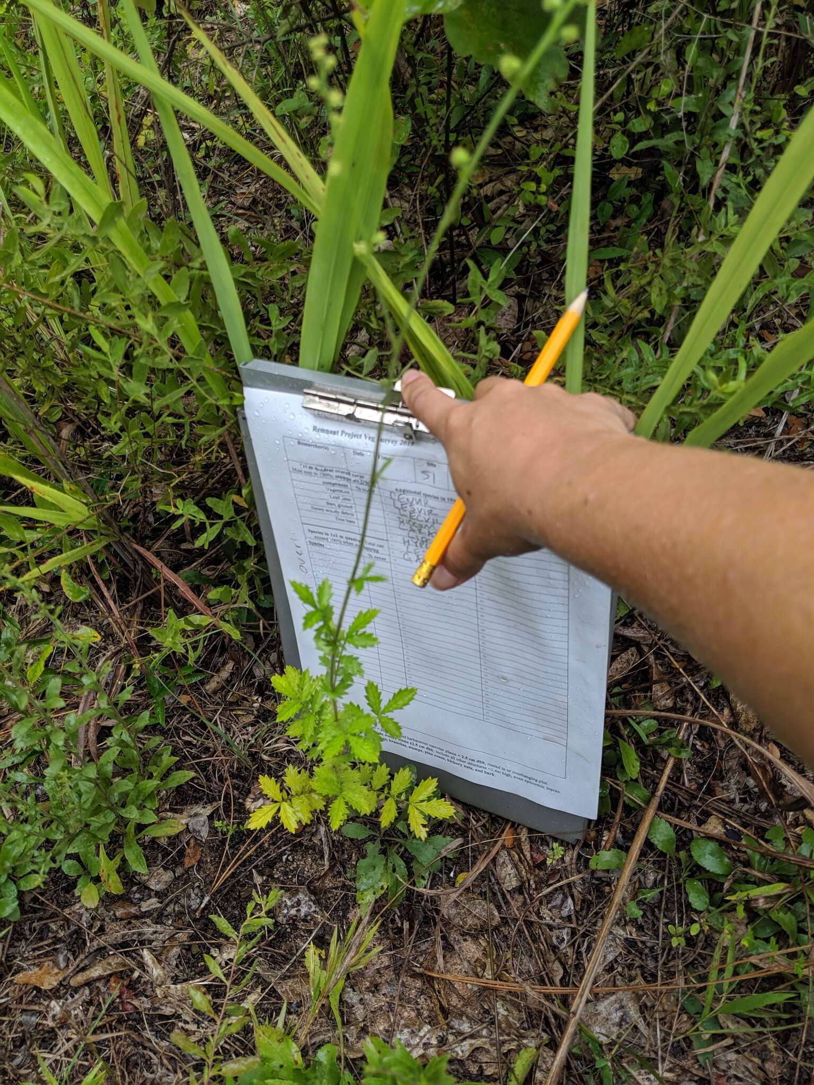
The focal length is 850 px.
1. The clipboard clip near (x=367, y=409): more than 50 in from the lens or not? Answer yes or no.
no
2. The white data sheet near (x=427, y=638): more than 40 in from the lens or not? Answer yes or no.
no
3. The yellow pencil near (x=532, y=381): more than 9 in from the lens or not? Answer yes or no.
yes
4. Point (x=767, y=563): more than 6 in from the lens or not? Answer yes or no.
yes
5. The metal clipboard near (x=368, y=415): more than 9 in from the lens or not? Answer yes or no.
yes
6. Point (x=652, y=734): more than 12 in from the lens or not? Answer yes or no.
yes
